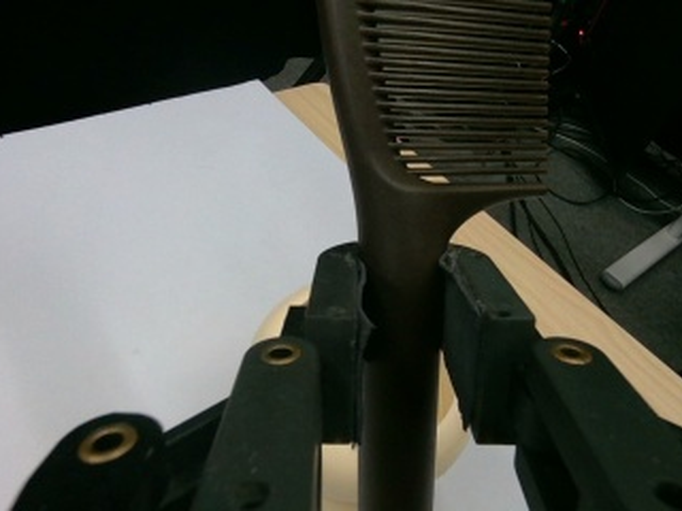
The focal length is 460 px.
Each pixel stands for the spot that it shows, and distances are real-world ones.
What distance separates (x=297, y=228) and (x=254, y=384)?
314 millimetres

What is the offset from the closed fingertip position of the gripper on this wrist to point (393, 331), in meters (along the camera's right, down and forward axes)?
(-0.003, 0.009, -0.017)

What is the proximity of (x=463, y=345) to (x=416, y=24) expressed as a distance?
0.062 meters

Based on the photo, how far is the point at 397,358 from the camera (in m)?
0.096

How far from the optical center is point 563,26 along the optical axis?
1548mm

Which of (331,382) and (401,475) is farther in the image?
(401,475)

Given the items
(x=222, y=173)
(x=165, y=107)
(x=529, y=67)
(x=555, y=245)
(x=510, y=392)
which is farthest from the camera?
(x=555, y=245)

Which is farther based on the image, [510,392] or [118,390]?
[118,390]

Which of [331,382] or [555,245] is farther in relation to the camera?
[555,245]

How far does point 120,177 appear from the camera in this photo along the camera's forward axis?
38.8 cm

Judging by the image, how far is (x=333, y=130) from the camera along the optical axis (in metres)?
0.486

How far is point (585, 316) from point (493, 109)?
0.336m

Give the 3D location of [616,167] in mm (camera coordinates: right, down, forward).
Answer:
(915, -293, 1488)

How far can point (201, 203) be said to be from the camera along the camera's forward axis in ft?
1.251

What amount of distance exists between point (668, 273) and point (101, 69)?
5.141ft

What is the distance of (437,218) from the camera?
92 mm

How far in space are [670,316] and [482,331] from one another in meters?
1.474

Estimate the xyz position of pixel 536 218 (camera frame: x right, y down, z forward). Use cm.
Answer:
(62.2, -11.9, 144.8)

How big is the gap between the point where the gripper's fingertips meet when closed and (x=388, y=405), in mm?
29

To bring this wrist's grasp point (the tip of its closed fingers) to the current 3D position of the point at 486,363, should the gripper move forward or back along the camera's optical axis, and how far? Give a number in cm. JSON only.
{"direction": "back", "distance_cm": 3.9}

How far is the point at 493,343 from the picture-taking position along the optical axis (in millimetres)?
72

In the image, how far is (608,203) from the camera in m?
1.532

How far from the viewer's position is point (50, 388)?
0.271 metres

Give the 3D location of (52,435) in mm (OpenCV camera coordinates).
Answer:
(-155, 97, 254)

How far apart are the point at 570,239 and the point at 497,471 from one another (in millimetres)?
1302

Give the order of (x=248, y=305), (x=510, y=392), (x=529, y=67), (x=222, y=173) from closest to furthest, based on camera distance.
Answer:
(x=510, y=392)
(x=529, y=67)
(x=248, y=305)
(x=222, y=173)

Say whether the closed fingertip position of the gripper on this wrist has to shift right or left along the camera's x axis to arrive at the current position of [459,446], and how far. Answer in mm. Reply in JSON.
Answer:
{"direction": "right", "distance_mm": 34}
